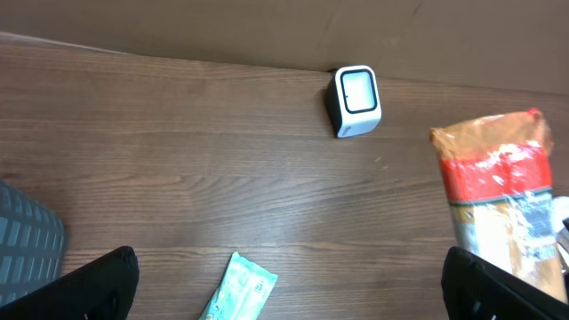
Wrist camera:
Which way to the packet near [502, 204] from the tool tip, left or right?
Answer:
Right
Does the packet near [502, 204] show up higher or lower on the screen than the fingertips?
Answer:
Higher
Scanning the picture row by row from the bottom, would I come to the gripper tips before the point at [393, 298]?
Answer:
No
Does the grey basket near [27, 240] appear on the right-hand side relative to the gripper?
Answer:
No
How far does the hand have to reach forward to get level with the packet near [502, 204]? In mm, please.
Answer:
Approx. 140 mm
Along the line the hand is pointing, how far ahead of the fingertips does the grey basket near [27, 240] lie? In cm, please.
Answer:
Approx. 18 cm
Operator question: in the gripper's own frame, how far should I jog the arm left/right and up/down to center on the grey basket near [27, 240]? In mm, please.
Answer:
Left by 300 mm, down by 156 mm
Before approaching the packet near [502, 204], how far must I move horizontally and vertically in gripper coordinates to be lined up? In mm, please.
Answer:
Right by 192 mm, down by 74 mm
